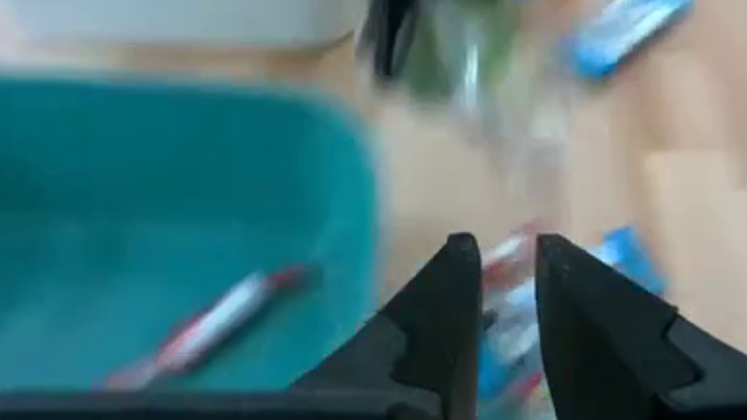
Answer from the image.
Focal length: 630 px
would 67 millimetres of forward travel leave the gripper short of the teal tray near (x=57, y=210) Yes.
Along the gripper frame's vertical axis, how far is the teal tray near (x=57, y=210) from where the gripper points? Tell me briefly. It's 2.1 inches down in the gripper's frame.
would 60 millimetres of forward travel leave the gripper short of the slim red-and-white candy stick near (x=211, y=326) Yes.
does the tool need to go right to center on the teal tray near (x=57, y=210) No.
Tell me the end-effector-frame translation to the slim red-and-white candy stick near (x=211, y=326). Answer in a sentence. It's 3.8 inches to the left, 3.2 inches down and 3.7 inches forward.
